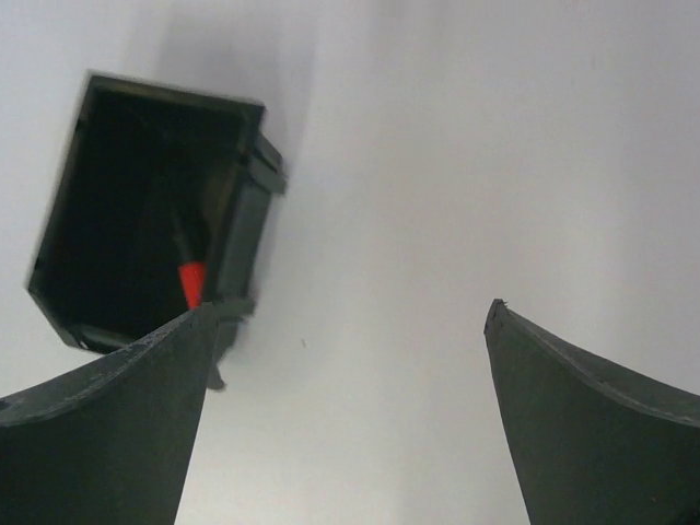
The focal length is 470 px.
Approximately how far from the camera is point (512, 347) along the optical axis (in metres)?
0.125

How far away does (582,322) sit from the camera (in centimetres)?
31.0

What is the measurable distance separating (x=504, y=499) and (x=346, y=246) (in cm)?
20.0

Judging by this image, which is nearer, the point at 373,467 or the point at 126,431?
the point at 126,431

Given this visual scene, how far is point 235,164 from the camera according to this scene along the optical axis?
263 millimetres

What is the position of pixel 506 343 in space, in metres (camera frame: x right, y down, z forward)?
(0.043, 0.022, 0.129)

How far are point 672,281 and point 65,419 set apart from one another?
346mm

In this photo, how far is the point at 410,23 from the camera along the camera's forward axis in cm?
34.1

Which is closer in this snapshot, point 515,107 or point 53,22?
point 515,107

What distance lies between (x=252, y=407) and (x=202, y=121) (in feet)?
0.646

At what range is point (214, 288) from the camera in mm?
270

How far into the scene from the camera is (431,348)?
323 millimetres

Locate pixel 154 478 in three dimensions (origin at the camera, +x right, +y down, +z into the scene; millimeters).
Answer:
(-43, 48, 104)

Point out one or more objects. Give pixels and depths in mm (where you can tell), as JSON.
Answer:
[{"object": "screwdriver", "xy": [190, 279]}, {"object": "bin", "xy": [151, 208], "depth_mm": 355}]

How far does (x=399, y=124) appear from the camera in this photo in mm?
336

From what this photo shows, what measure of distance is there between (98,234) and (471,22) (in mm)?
299

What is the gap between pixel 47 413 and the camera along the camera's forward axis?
0.071 meters

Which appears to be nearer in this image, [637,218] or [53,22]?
[637,218]
